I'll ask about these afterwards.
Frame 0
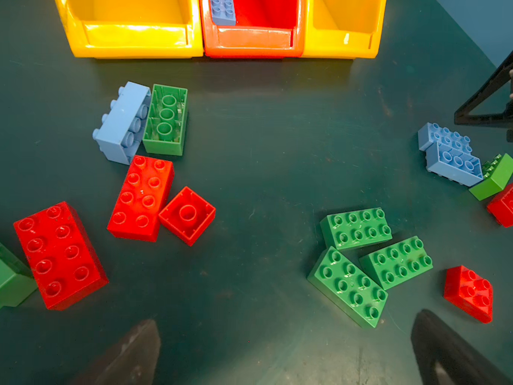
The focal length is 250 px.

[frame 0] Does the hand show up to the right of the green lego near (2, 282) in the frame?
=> yes
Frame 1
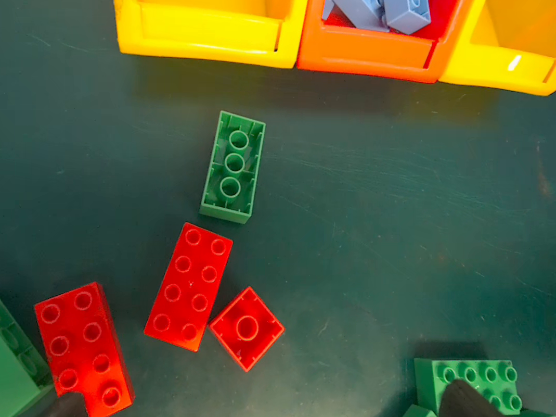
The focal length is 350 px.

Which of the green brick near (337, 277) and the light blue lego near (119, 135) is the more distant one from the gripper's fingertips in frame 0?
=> the light blue lego
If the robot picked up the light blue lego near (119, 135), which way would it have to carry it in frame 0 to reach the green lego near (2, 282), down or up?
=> down
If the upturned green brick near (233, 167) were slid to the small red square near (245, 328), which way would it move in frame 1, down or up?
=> down
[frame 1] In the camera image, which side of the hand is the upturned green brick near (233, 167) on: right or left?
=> left
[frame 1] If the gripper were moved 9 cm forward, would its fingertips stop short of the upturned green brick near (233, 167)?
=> yes
